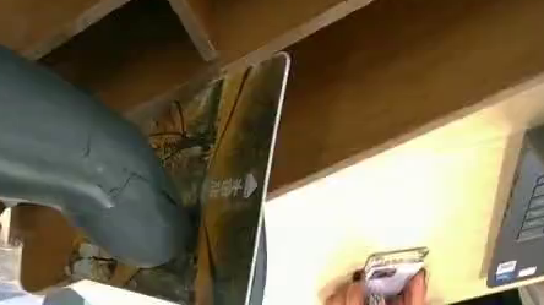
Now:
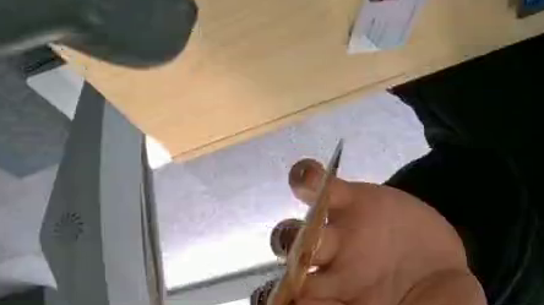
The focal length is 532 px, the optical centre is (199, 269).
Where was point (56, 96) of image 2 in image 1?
hidden
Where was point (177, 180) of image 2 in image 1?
out of view
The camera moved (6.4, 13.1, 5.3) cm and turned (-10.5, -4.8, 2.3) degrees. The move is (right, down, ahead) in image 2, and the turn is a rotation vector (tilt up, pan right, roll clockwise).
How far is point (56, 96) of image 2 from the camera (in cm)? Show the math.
Same point in image 1: hidden, so can't triangulate
Depth ≈ 157.0 cm
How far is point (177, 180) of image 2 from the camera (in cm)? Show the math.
Same point in image 1: out of view, so can't triangulate
Depth ≈ 218.9 cm
